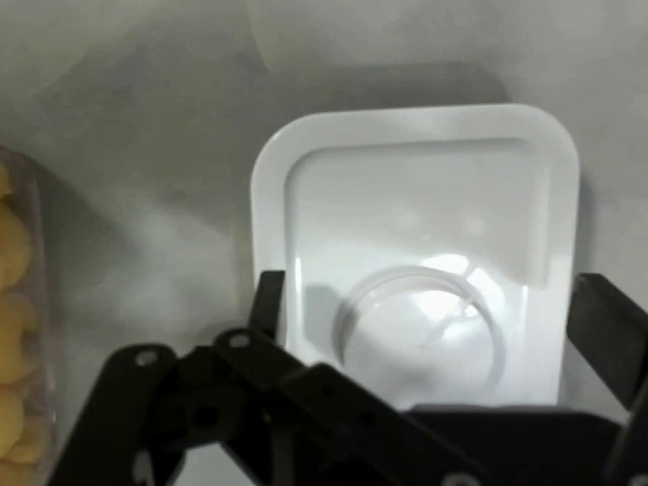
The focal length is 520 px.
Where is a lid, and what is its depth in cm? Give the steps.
Pixel: (414, 199)
Edges: (255, 261), (572, 252)
Span in the image = sqrt((572 - 255)^2 + (261 - 252)^2) = 317 px
Actual span ≈ 10.4 cm
Distance = focal length * actual span / span in the image = 520 * 10.4 / 317 = 17.1 cm
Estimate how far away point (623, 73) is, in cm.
18.7
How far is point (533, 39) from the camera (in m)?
0.182
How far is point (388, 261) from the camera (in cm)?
17.1
